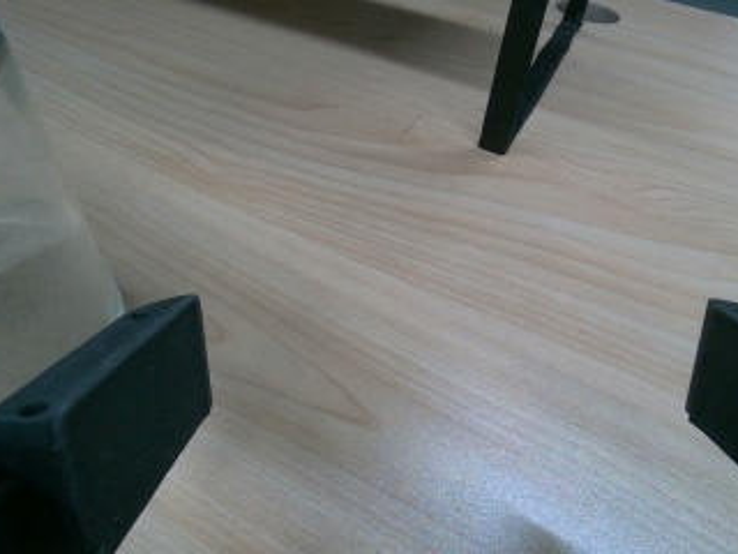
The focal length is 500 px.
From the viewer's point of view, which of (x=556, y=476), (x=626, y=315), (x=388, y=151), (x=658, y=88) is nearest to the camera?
(x=556, y=476)

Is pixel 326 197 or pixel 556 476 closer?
pixel 556 476

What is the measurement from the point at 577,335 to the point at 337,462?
7.4cm

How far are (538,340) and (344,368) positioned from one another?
5.3 centimetres

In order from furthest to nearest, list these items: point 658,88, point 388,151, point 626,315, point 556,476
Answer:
point 658,88 → point 388,151 → point 626,315 → point 556,476

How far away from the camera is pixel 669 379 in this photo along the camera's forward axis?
127 millimetres

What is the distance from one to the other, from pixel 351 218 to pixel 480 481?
9.1 centimetres

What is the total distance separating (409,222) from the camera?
0.540 ft

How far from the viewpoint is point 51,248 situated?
0.09 meters

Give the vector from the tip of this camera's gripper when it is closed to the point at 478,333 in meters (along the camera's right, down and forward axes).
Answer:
(0.013, 0.009, 0.023)

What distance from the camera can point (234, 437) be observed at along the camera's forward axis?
4.36 inches

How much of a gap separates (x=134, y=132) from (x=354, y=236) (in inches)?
3.81

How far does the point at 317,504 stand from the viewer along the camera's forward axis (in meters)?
0.10

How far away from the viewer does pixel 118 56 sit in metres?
0.23

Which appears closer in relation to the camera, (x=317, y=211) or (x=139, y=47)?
(x=317, y=211)

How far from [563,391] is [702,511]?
0.04m

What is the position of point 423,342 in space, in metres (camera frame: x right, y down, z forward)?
(0.014, 0.017, 0.131)

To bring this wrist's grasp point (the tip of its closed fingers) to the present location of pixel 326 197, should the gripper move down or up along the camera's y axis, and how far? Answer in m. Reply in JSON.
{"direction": "up", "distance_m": 0.033}

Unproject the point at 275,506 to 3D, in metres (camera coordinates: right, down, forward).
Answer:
(-0.018, 0.046, 0.101)

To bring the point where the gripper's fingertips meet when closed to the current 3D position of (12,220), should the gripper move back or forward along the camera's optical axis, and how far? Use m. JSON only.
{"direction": "back", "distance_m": 0.032}

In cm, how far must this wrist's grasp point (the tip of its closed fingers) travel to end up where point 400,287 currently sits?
3.4

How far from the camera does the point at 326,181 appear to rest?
0.18m

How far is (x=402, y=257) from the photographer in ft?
0.50

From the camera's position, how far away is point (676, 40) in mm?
315

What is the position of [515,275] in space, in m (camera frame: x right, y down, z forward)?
(0.045, 0.000, 0.151)

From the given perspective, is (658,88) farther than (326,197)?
Yes

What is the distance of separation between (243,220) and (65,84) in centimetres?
11.7
